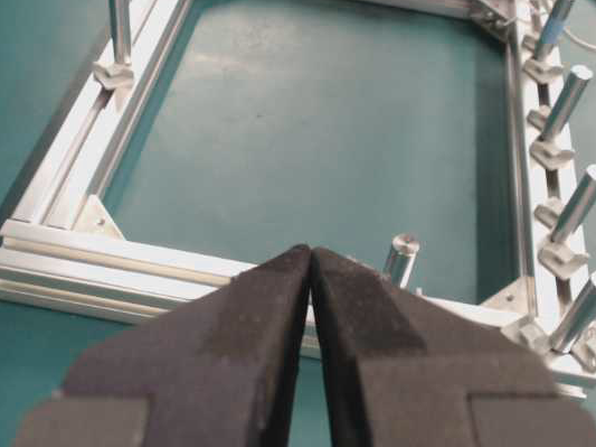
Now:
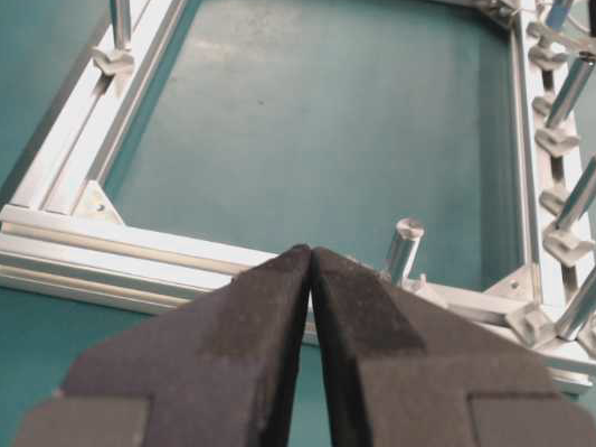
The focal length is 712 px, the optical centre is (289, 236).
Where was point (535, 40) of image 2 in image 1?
[530, 53]
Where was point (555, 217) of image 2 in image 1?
[549, 231]
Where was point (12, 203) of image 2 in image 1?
[13, 218]
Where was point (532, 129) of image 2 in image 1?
[528, 142]
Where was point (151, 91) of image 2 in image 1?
[151, 105]
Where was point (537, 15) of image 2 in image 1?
[532, 27]
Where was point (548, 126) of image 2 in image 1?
[543, 139]
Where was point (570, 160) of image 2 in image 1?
[565, 173]
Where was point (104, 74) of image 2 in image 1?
[104, 88]
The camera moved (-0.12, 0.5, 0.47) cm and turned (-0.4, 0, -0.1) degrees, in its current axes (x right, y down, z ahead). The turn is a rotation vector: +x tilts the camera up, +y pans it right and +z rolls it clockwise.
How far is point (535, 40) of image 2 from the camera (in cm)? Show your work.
Match in image 1: (530, 53)
Lens distortion: small
Corrected for the turn = (530, 53) rotated by (0.4, 0, 0.1) degrees = (531, 48)
Disparity in y = 48 - 40 = 8 px, too small to triangulate
Depth by eye: about 50.6 cm
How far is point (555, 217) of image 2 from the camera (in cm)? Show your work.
Match in image 1: (549, 231)
Lens distortion: small
Corrected for the turn = (549, 231) rotated by (0.4, 0, 0.1) degrees = (549, 226)
Disparity in y = 226 - 217 = 9 px, too small to triangulate
Depth by eye: about 39.9 cm
